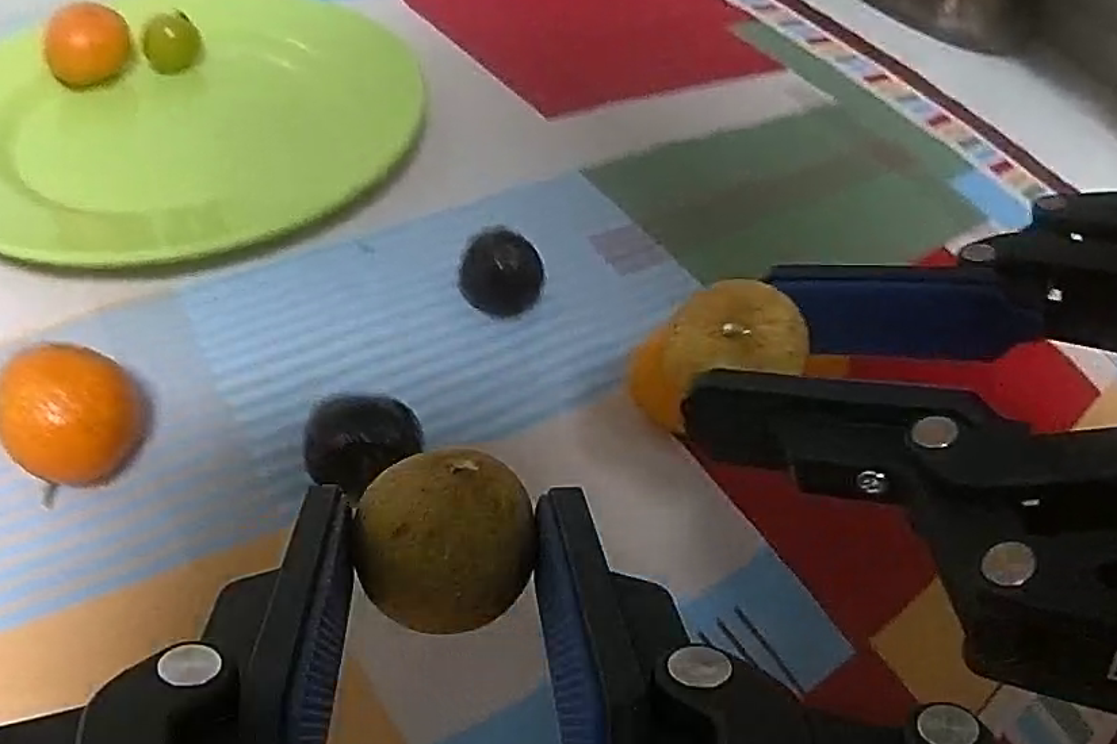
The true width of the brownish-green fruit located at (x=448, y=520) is 2.5 cm.
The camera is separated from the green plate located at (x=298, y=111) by 34.0 cm.
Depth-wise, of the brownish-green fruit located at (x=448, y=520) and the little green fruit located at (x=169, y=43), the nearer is the brownish-green fruit.
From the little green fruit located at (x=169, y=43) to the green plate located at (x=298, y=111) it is 7.4 cm.
